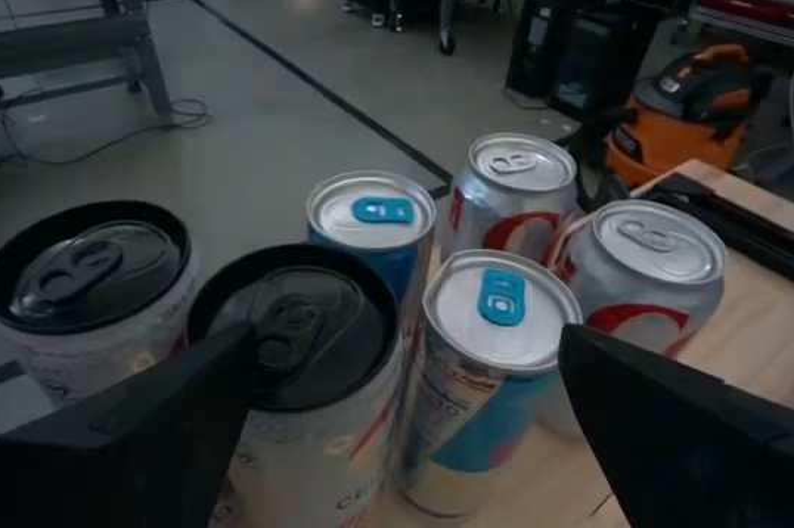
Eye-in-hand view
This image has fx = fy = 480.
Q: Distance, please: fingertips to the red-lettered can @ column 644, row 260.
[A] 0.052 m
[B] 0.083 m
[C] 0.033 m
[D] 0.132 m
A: D
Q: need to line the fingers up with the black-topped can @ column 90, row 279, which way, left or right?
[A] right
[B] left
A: B
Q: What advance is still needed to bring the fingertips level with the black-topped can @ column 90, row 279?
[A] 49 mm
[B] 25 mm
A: B
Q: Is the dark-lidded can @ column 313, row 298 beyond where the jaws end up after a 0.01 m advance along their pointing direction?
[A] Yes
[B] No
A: A
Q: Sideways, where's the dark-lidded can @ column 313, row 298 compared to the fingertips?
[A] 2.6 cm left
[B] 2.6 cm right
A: A
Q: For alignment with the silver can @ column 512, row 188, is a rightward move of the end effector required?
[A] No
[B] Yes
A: B
